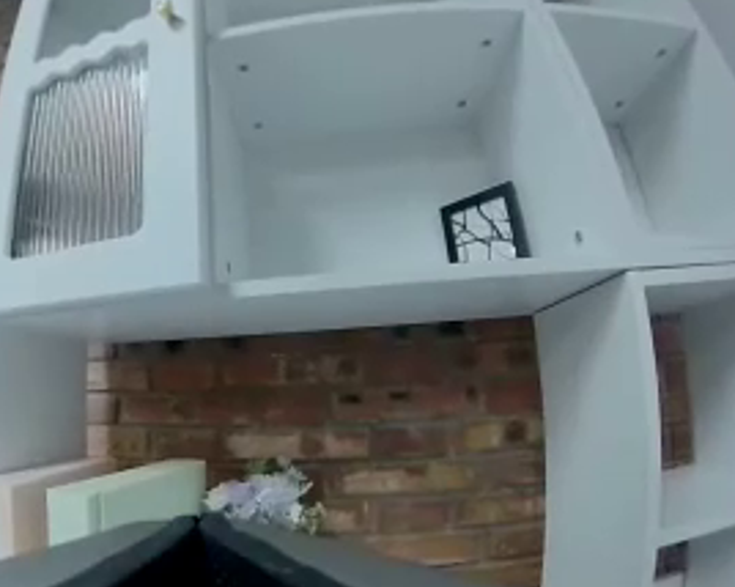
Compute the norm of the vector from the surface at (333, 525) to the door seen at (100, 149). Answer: around 24.0 inches
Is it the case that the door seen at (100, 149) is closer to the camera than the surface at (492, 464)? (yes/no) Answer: yes
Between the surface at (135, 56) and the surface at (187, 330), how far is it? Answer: around 14.2 inches
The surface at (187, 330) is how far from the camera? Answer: around 20.8 inches
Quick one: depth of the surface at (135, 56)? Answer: around 15.0 inches
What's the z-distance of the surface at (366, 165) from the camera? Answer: around 26.2 inches
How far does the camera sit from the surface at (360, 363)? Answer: around 25.9 inches
